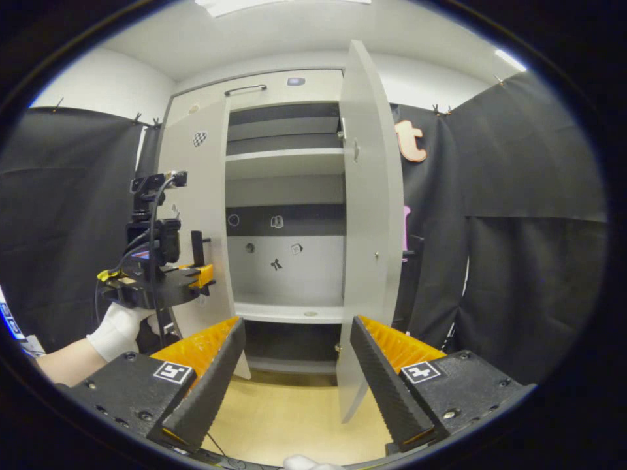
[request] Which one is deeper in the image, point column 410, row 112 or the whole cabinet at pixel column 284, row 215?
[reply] Point column 410, row 112
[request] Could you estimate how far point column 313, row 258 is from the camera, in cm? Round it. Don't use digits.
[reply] Eighty-two centimetres
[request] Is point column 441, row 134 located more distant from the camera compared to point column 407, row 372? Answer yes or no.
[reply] Yes
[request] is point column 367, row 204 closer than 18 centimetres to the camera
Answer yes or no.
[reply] No
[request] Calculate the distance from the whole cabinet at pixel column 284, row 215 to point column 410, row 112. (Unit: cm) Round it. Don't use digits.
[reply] One hundred eight centimetres
